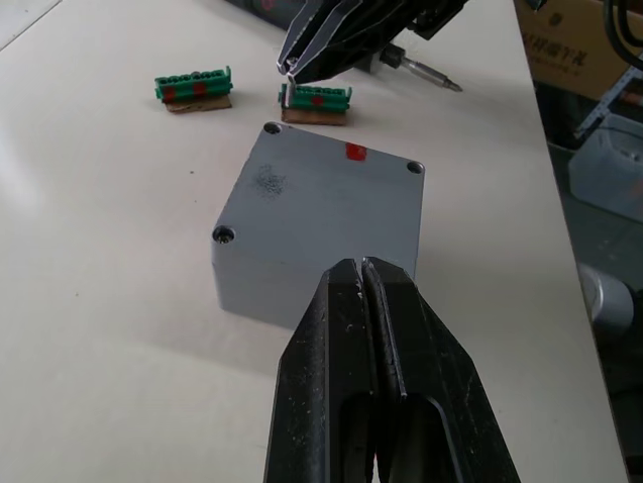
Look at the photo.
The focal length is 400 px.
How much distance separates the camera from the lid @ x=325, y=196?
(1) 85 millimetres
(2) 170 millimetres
2
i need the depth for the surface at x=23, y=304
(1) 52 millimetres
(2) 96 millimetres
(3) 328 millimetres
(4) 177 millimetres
4
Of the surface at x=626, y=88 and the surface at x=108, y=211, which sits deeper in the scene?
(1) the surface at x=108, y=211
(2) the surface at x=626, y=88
2
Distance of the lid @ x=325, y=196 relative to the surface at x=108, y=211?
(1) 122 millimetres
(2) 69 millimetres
1
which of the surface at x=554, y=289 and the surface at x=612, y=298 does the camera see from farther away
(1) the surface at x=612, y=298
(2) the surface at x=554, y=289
1
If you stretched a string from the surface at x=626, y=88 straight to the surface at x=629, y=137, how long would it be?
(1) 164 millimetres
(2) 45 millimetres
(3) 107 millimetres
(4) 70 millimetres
1
